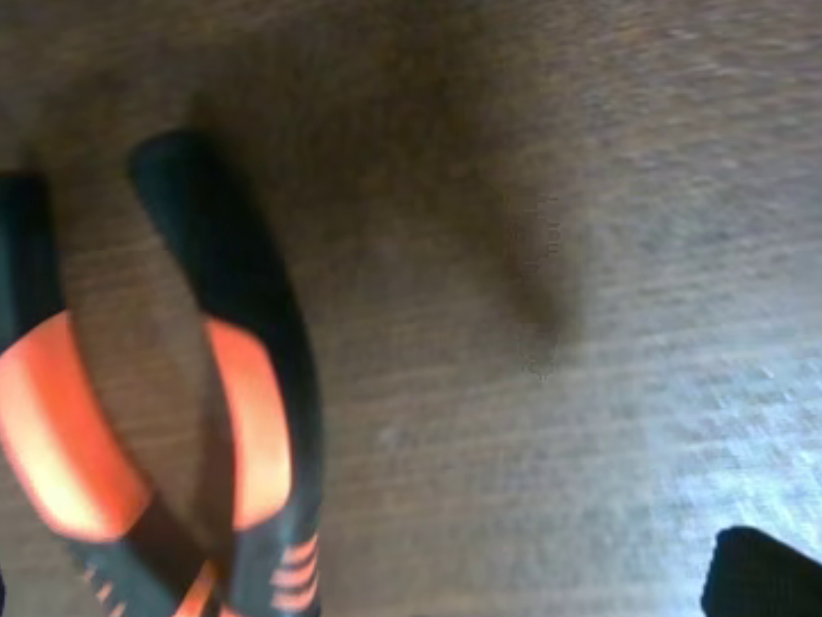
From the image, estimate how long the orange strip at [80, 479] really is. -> roughly 3.7cm
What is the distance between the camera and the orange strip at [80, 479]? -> roughly 12.3cm
